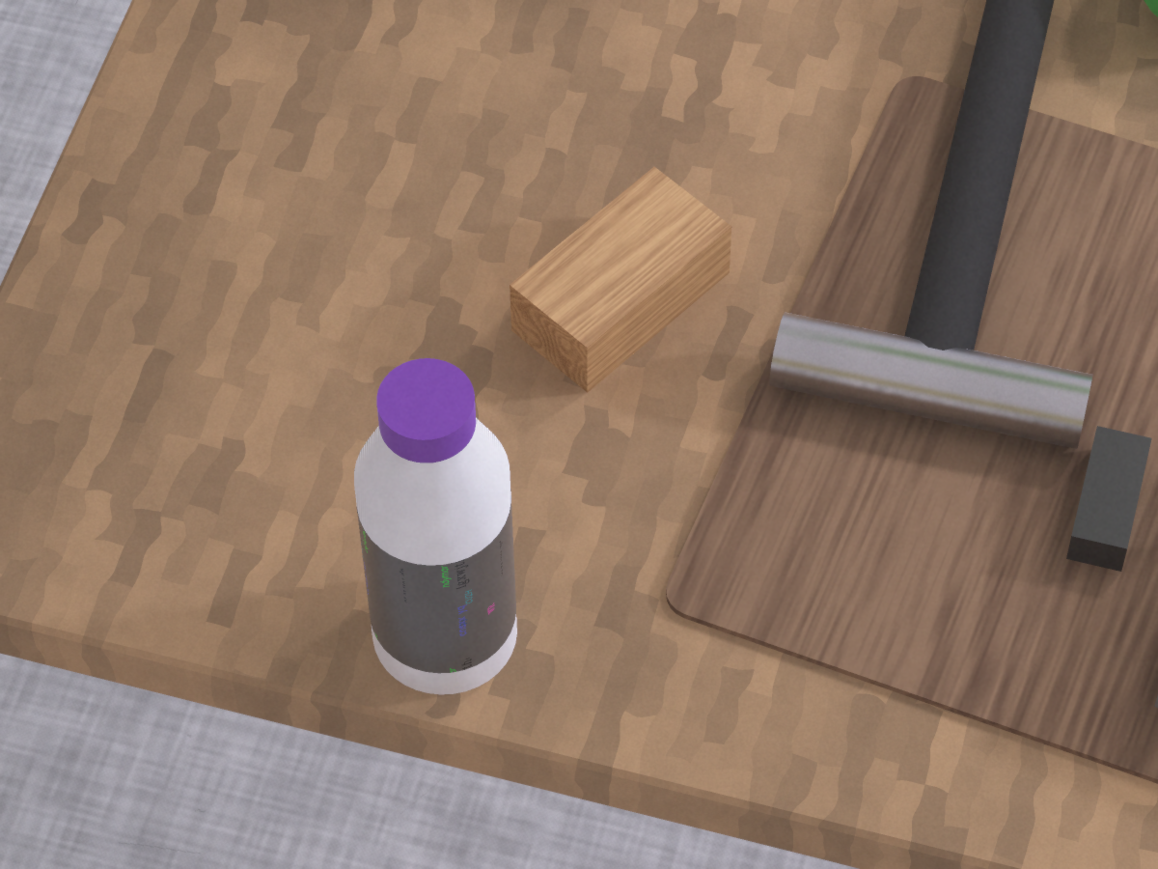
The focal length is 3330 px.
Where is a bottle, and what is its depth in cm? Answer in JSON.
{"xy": [436, 533], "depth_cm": 103.8}
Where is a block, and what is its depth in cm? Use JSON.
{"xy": [620, 278], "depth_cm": 118.1}
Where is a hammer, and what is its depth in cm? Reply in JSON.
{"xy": [954, 276], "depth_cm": 118.1}
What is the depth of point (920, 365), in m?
1.160
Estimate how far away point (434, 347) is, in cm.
120.0
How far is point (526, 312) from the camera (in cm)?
118.4
